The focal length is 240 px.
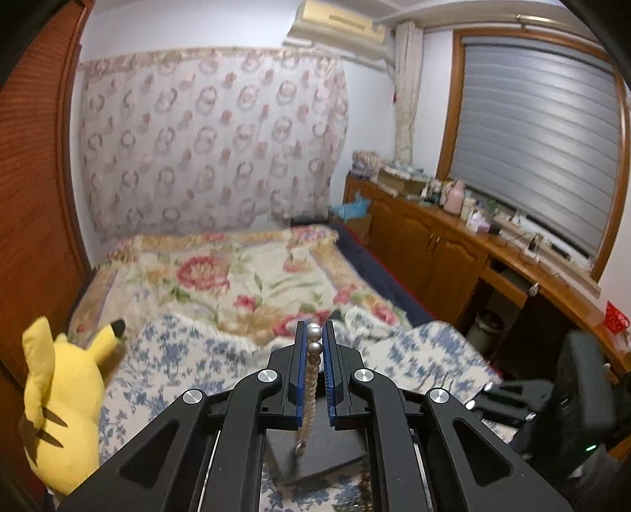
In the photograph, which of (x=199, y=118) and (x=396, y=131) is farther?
(x=396, y=131)

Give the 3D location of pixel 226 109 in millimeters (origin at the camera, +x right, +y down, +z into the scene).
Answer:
(-674, -1215, 1477)

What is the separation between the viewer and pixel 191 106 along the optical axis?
1.342 m

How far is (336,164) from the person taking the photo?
2095mm

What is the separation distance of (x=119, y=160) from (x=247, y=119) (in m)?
1.074

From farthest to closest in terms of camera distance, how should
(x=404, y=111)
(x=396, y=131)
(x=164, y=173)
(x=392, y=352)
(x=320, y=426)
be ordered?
(x=396, y=131) → (x=404, y=111) → (x=164, y=173) → (x=392, y=352) → (x=320, y=426)

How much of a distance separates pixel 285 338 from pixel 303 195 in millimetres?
1648

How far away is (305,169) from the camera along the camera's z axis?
78.41 inches

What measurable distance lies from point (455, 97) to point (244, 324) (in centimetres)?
215.8

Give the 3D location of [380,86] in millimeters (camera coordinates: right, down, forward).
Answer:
(631, -1755, 1805)

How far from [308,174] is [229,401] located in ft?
7.030

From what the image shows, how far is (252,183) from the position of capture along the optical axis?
6.208 feet

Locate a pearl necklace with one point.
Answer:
(310,388)

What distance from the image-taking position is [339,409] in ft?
0.230

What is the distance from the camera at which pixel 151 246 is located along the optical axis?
41.87 inches

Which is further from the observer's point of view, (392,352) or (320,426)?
(392,352)

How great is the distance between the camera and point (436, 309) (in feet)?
4.896

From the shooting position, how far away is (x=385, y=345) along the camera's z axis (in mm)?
415

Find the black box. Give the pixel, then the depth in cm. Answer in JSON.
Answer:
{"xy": [320, 459], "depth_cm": 22.5}
